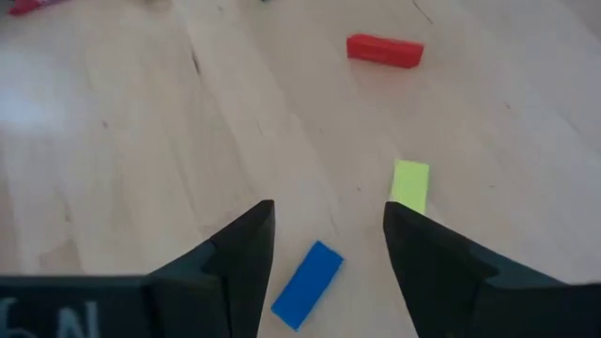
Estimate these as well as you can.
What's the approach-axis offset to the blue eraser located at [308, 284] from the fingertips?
5.2 cm
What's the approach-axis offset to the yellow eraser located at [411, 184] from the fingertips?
7.4 cm
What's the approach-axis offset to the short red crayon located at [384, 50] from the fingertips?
12.3 cm
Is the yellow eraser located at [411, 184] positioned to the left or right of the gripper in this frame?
right
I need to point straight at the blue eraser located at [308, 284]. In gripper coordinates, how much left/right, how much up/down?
left by 0.6 cm, down by 7.5 cm
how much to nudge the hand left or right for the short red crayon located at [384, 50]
right by 4.6 cm
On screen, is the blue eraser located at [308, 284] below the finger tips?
yes
